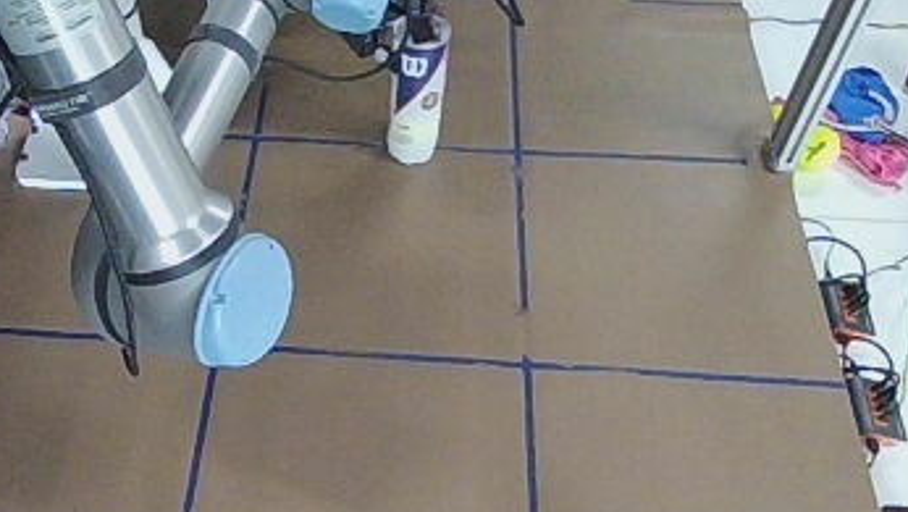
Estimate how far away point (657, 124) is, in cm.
150.0
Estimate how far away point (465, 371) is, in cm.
122.9
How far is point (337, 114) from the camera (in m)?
1.511
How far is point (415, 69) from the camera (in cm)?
130.7
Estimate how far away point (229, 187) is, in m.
1.420
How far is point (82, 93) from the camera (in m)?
0.701
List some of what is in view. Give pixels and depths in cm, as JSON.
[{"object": "pink cloth", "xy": [888, 164], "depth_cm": 157.2}, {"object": "blue cloth", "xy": [864, 95], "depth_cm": 167.7}, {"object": "tennis balls beside cloth", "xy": [820, 150], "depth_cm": 154.9}]
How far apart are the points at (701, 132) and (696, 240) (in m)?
0.236
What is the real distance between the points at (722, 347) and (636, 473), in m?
0.237
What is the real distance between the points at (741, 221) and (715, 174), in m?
0.099
